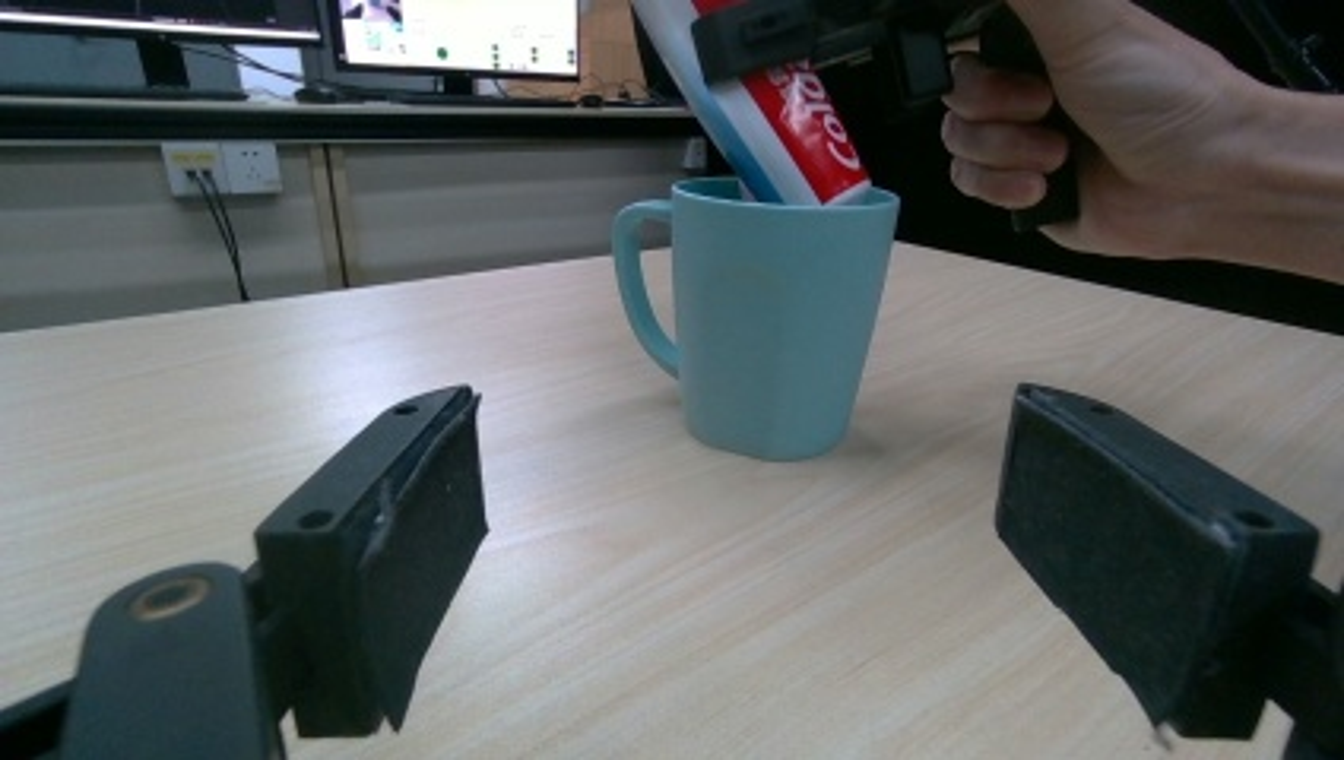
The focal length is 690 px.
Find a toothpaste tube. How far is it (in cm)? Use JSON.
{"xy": [768, 115], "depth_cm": 25.0}
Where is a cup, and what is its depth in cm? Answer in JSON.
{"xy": [778, 264], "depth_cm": 23.5}
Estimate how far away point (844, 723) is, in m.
0.160
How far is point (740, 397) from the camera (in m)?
0.264
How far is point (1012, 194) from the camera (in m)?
0.248
